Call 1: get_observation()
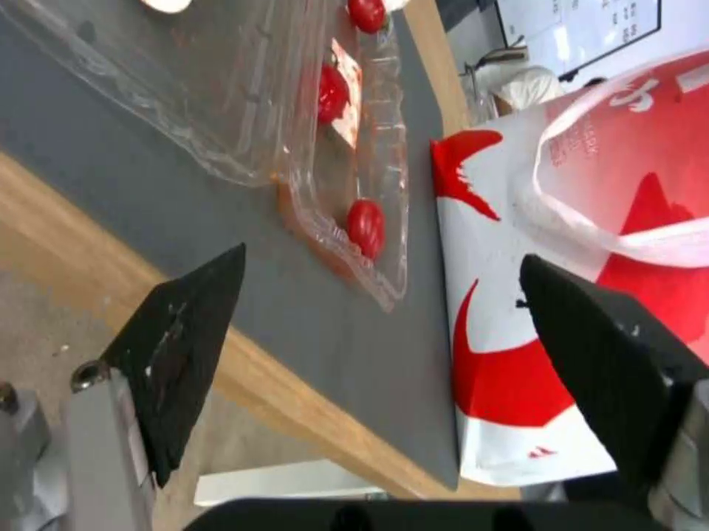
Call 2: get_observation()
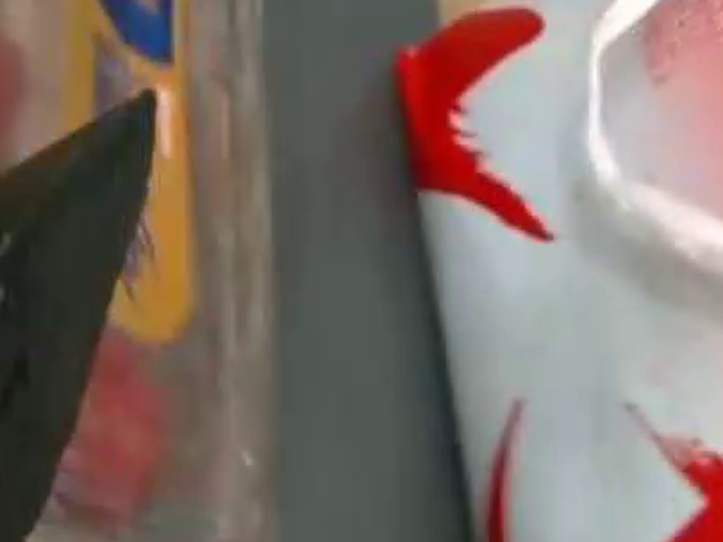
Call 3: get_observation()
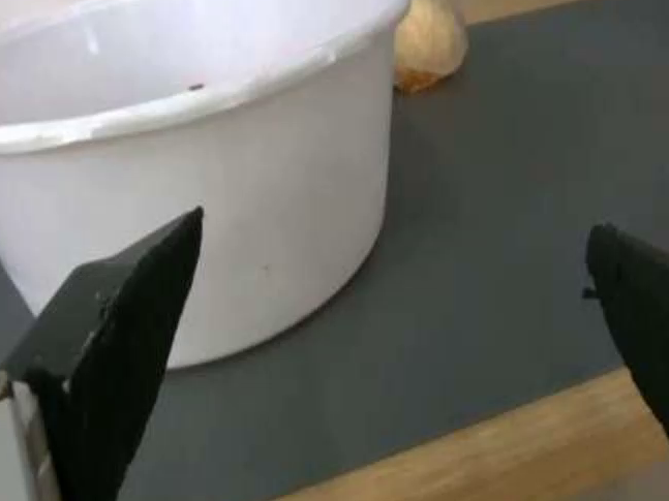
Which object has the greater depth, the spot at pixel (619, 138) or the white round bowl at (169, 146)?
the spot at pixel (619, 138)
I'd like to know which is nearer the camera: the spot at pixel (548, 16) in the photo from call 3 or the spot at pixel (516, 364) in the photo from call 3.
the spot at pixel (516, 364) in the photo from call 3
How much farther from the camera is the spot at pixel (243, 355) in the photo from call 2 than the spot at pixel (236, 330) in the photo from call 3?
6.4 cm
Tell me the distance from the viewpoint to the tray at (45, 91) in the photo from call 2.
22.7 cm
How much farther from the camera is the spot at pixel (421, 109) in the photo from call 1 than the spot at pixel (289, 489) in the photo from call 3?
26.8 cm
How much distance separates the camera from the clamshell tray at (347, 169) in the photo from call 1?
23.0 cm
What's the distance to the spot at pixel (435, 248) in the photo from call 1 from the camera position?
37.5 cm
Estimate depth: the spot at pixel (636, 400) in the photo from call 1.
7.9 cm
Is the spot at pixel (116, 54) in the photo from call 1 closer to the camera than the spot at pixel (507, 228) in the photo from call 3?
yes
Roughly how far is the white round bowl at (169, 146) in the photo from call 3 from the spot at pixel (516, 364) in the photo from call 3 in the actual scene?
13.4 cm
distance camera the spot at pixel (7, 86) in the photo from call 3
27.0 cm
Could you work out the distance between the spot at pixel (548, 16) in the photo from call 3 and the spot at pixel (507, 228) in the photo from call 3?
33.8 cm
